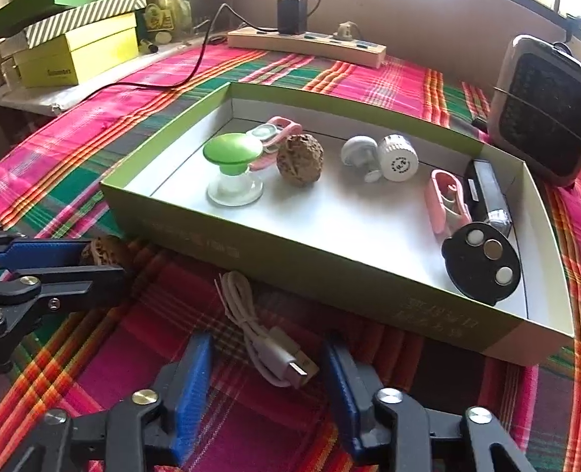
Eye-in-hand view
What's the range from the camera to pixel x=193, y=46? 48.4 centimetres
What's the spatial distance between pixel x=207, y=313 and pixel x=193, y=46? 54.4 centimetres
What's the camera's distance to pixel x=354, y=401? 7.6 centimetres
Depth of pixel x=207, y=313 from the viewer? 13.3 centimetres
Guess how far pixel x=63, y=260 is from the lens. 12.4 centimetres
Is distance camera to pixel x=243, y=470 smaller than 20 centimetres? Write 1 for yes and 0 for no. 1
